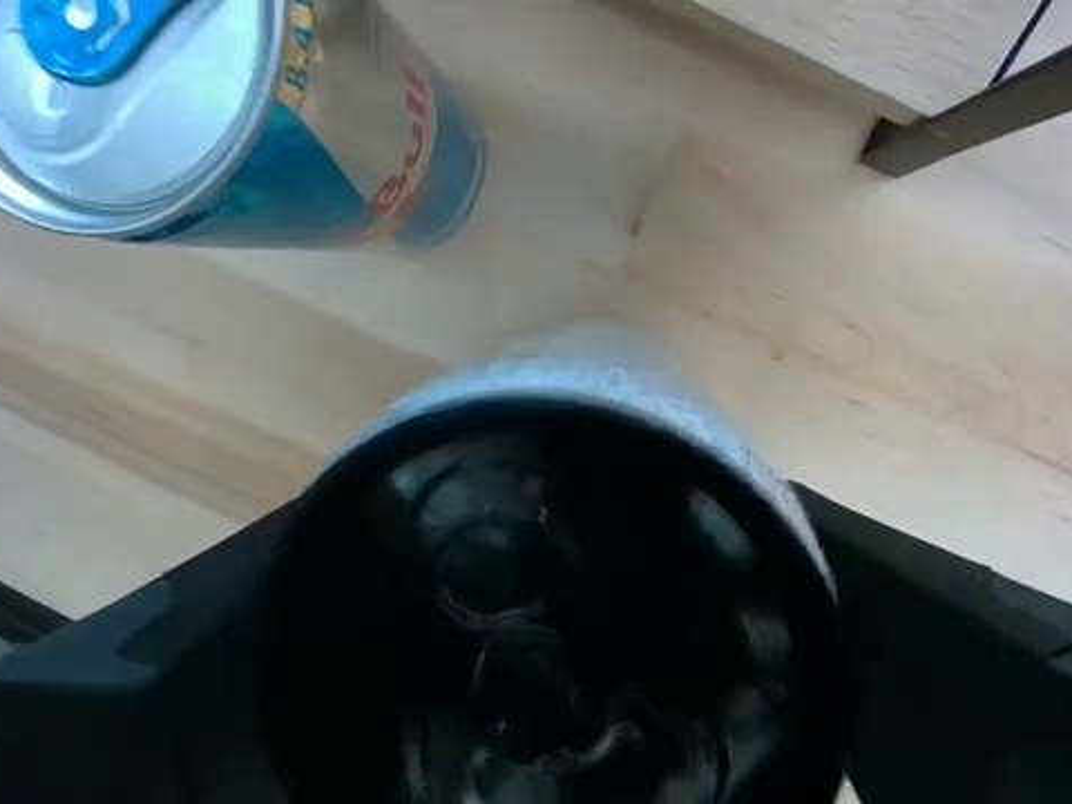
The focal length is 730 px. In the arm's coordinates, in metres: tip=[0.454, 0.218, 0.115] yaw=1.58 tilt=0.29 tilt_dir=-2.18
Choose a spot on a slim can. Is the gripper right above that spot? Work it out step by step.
Slim can: pixel (182, 121)
Spot straight below the gripper: (569, 526)
Offset right in the image ≈ -0.044 m
Offset up in the image ≈ 0.055 m
Image right, in the arm's axes = (cos(yaw), sin(yaw)) = (cos(1.58), sin(1.58)) = (-0.009, 1.000)
Image up, in the arm's axes = (-sin(yaw), cos(yaw)) = (-1.000, -0.009)
Move = offset right × image right + offset up × image up = -0.044 × (-0.009, 1.000) + 0.055 × (-1.000, -0.009) = (-0.055, -0.044) m
New position = tip + move = (0.454, 0.218) + (-0.055, -0.044) = (0.399, 0.174) m
Distance to move = √((-0.055)² + (-0.044)²) = 0.070 m
Lined up (within 0.02 m)? 0.070 ≥ 0.02, so no
